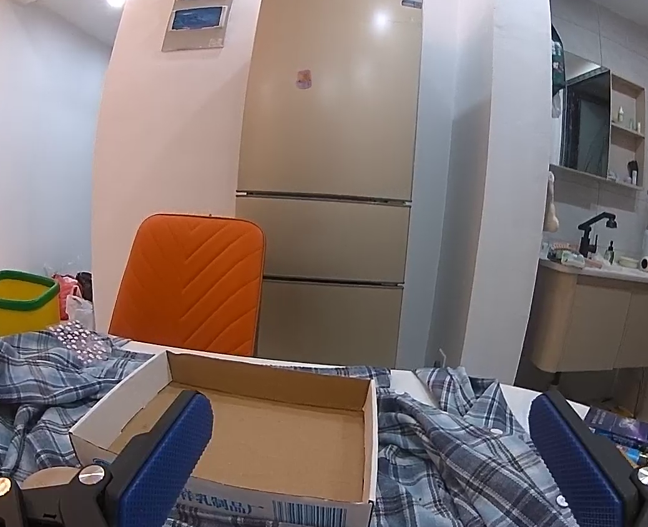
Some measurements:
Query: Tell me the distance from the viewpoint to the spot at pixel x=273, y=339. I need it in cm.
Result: The spot at pixel x=273, y=339 sits about 117.9 cm away.
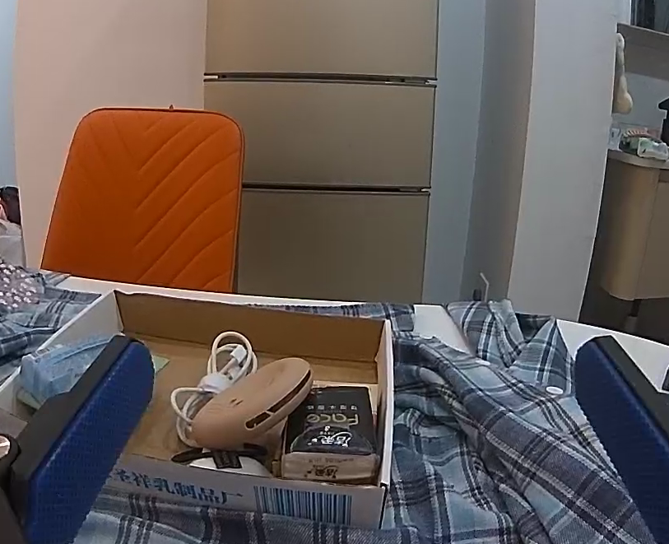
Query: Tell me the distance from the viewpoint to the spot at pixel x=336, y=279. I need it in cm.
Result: The spot at pixel x=336, y=279 sits about 120.4 cm away.
